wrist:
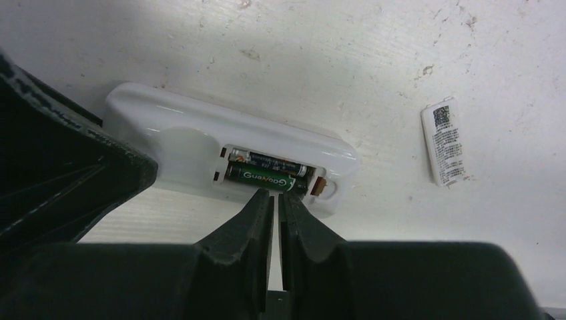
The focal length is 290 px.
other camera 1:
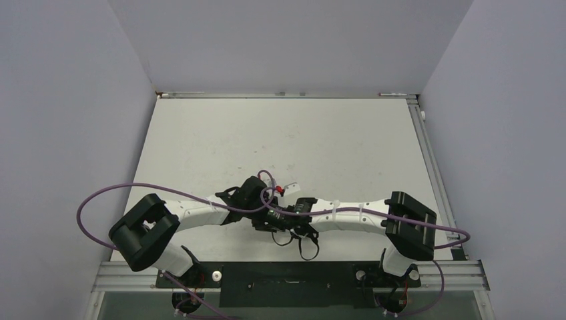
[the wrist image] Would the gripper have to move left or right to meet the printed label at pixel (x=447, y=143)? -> Right
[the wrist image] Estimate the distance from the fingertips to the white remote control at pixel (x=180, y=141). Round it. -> 2 inches
